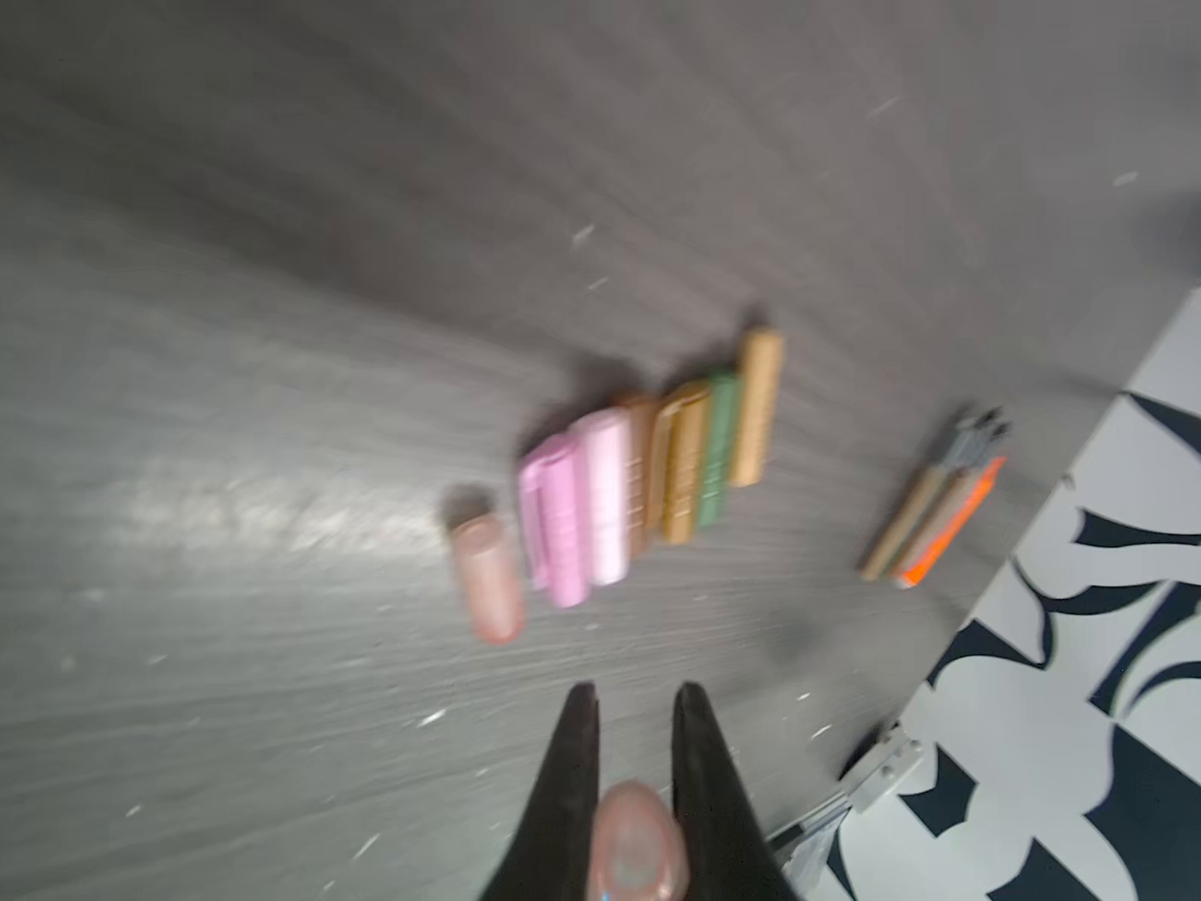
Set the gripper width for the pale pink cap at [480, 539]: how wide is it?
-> 15 mm.
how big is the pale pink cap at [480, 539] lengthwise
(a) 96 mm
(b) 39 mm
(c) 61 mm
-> b
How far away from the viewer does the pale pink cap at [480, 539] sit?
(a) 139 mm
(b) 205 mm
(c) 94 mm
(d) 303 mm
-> a
